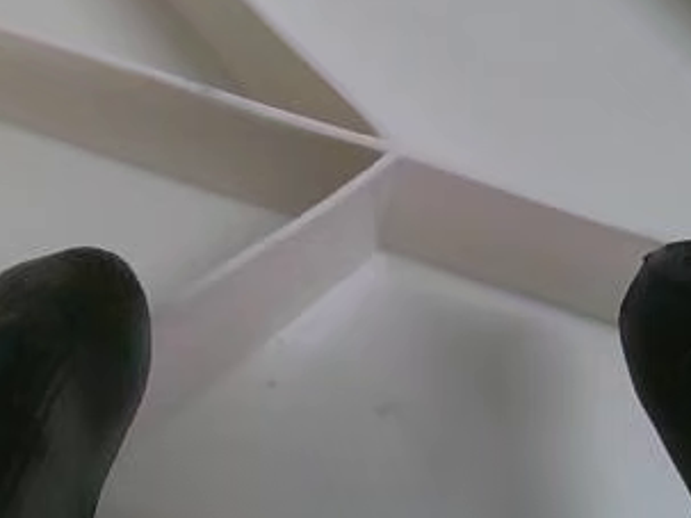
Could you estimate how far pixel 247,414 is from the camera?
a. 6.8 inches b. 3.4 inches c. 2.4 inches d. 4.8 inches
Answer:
d.
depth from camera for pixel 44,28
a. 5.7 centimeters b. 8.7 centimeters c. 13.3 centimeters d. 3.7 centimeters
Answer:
c.
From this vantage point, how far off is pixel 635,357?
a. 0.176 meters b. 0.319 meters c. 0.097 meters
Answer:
c.
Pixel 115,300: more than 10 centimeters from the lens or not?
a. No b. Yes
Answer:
a.
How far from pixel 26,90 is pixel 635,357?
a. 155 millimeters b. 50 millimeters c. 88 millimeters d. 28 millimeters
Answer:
c.
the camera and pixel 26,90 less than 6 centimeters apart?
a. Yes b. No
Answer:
b.
